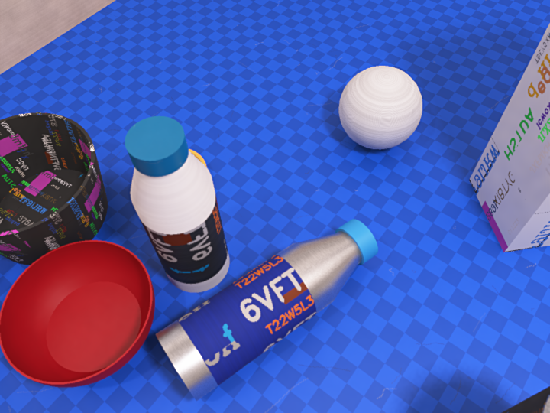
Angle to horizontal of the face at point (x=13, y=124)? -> roughly 82°
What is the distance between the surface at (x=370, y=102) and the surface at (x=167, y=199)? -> roughly 18.4 centimeters
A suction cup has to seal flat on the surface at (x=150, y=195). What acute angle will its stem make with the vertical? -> roughly 69°
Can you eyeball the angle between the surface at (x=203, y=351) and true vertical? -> roughly 66°
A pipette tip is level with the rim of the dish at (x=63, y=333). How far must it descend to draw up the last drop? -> roughly 3.3 centimeters
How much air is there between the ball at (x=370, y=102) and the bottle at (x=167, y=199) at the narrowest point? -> roughly 13.2 centimeters
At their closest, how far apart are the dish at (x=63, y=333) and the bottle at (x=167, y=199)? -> roughly 1.1 centimeters
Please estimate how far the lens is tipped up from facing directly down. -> roughly 34°
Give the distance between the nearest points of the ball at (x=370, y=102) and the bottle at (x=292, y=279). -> roughly 7.5 centimeters
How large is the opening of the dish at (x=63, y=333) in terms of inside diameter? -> roughly 9.3 centimeters
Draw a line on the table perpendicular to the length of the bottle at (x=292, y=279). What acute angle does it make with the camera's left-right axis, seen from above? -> roughly 56°
